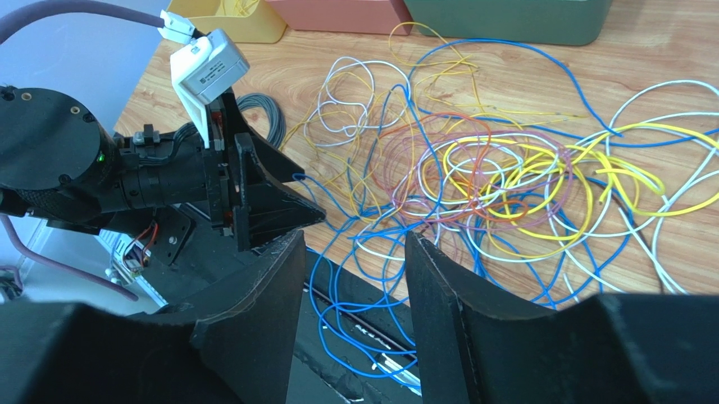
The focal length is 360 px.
### Estimate the left/right move needed to align the gripper with the yellow tray seen at x=250, y=21.
left: 14.1 cm

### How far away from the fingertips is the green tray seen at x=540, y=21?
28.8 cm

### How far away along the pointing direction is the yellow tray seen at x=250, y=21 from the gripper fingertips?
41.3 cm

